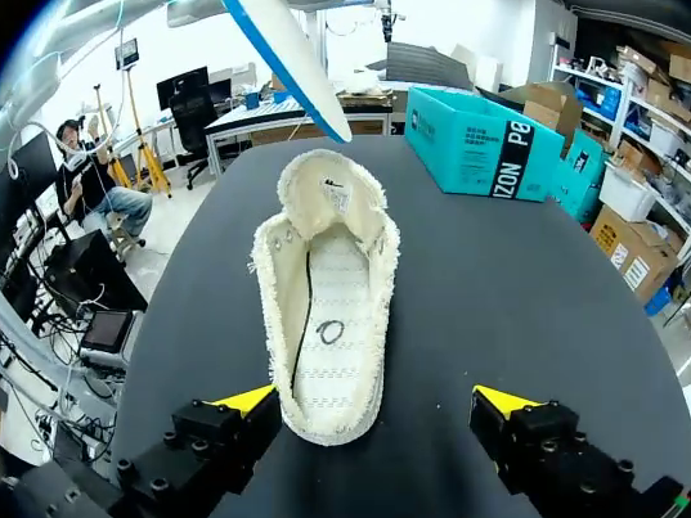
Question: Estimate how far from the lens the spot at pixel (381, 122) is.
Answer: approx. 129.0 centimetres

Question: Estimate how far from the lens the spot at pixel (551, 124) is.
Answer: approx. 125.1 centimetres

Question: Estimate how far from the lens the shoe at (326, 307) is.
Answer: approx. 23.7 centimetres

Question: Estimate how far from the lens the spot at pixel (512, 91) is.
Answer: approx. 172.6 centimetres

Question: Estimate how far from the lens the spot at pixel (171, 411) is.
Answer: approx. 17.5 centimetres

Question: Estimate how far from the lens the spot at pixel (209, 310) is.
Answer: approx. 25.9 centimetres

